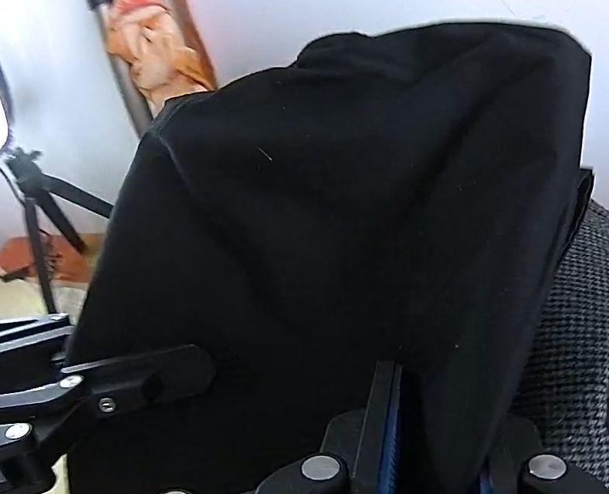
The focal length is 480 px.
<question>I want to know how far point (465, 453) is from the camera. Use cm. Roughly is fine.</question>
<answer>8 centimeters</answer>
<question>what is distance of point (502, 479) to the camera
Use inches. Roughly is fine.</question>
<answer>3 inches</answer>
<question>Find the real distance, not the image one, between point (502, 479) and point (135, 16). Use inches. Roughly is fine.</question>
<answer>14 inches</answer>
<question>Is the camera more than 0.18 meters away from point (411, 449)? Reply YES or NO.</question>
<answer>NO</answer>
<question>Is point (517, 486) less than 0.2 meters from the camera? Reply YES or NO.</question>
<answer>YES</answer>
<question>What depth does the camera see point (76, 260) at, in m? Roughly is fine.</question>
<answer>0.64 meters</answer>
